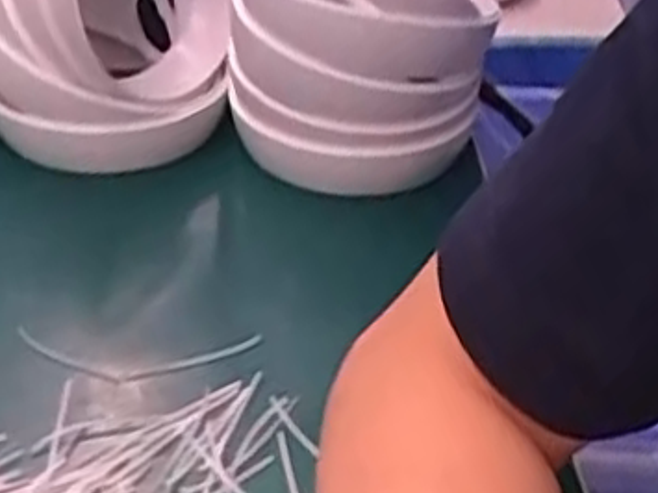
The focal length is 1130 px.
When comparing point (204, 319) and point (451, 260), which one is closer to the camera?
point (451, 260)

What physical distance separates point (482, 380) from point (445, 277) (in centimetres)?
3.5

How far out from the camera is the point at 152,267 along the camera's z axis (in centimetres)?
47.4

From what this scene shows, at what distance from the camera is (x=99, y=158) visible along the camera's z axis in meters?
0.54

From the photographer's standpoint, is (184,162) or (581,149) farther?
(184,162)

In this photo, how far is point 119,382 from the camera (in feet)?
1.35

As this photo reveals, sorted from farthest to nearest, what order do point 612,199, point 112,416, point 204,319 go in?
point 204,319, point 112,416, point 612,199

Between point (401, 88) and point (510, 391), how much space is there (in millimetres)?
229

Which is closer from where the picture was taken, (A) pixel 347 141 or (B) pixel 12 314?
(B) pixel 12 314

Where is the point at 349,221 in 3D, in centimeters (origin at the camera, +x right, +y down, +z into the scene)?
(0.9, -1.1, 49.7)

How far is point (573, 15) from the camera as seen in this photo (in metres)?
1.55

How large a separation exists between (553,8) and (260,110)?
3.583 feet

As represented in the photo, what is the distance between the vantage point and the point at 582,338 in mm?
306

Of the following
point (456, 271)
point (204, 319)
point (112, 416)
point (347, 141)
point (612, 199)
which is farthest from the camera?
point (347, 141)

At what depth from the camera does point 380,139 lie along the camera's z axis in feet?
1.67

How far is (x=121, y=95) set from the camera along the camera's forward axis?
1.684 feet

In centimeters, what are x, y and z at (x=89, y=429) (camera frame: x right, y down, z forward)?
(-8.1, 6.2, 38.9)

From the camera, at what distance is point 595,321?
0.30 m

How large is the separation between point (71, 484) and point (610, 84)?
208 mm

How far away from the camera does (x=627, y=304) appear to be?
0.30 metres

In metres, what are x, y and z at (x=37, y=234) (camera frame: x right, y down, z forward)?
(-0.125, -0.005, 0.491)

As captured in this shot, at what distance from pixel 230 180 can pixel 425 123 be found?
9.5 cm

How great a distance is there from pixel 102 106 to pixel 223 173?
6.6 cm
